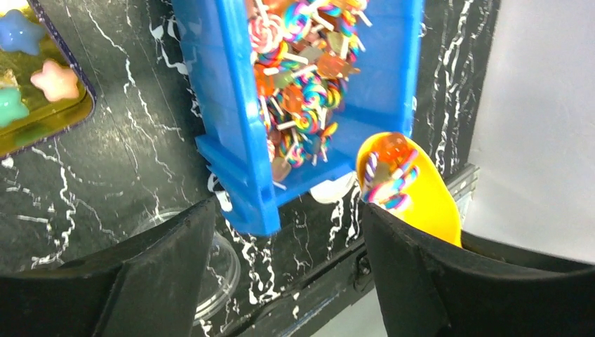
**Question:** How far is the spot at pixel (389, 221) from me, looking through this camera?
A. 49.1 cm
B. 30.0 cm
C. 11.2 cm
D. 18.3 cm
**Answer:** C. 11.2 cm

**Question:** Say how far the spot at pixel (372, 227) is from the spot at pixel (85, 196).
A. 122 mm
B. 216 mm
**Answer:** B. 216 mm

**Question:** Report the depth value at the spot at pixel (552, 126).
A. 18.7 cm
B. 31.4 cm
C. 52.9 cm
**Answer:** C. 52.9 cm

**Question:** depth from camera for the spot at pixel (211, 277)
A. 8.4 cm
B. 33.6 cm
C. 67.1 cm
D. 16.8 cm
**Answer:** B. 33.6 cm

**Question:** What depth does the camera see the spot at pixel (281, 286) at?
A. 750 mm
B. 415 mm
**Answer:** B. 415 mm

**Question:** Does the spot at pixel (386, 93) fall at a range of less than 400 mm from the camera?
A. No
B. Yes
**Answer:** B. Yes

